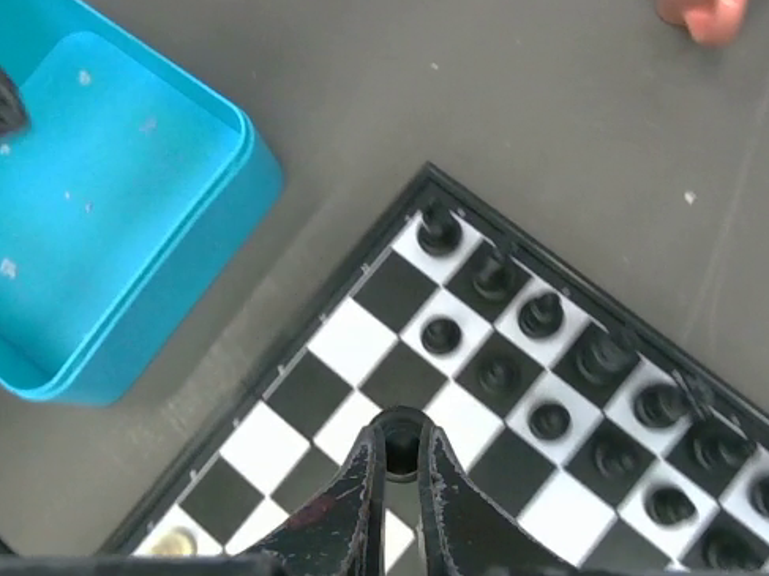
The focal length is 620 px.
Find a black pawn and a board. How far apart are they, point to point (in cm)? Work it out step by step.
Black pawn: at (540, 316), depth: about 30.5 cm
Board: at (678, 477), depth: about 30.7 cm
Gap in the image plane: about 10.6 cm
Depth gap = 30.7 - 30.5 = 0.2 cm
Distance = sqrt(gap in the image plane^2 + depth gap^2) = sqrt(10.6^2 + 0.2^2) = 10.6 cm
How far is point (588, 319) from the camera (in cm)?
32.2
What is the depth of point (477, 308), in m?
0.328
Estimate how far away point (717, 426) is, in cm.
30.8
